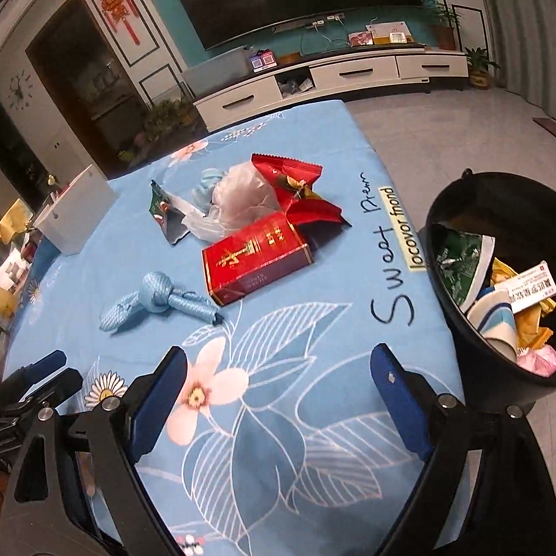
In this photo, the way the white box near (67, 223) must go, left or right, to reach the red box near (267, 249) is right.
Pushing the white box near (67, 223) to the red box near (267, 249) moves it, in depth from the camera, closer
